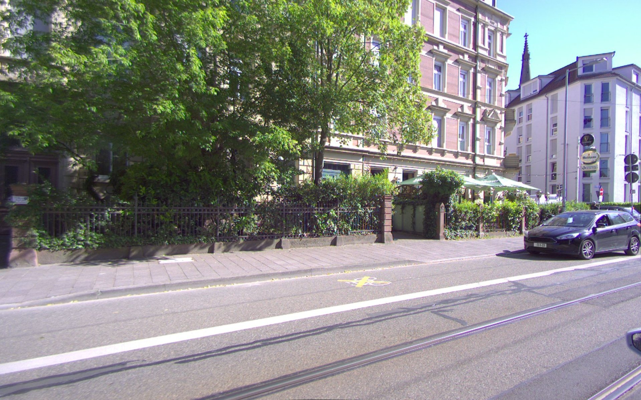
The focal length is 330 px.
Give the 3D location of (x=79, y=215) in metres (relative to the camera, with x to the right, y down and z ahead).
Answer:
(-5.63, 0.28, 7.60)

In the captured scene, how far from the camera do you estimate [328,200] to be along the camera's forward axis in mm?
11437

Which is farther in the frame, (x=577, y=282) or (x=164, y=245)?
(x=164, y=245)

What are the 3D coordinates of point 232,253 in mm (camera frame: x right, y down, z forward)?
(-2369, 1281, 8645)

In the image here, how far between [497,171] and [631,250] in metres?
15.0

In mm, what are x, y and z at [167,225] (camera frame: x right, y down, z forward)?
(-4017, 564, 8476)

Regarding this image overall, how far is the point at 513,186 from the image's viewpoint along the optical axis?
22.0m

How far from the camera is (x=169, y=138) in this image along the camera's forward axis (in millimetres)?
7982

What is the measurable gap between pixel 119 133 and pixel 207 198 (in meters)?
2.66

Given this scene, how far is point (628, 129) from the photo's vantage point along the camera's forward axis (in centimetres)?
3876

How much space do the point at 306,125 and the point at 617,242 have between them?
11.0 meters

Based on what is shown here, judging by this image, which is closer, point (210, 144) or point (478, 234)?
point (210, 144)

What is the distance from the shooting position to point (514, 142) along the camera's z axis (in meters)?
46.9

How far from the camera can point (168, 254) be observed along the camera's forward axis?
8303mm

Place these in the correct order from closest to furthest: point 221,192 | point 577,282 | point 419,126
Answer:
point 577,282, point 221,192, point 419,126

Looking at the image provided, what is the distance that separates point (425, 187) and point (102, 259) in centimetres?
1115

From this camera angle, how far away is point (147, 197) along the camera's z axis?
8.26 m

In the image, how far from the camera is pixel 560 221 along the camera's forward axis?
436 inches

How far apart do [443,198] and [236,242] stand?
8.97m

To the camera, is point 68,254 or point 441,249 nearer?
point 68,254

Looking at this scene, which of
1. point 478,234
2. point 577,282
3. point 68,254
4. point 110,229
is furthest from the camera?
point 478,234

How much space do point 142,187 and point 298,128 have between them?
4.48m

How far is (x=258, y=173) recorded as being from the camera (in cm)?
952
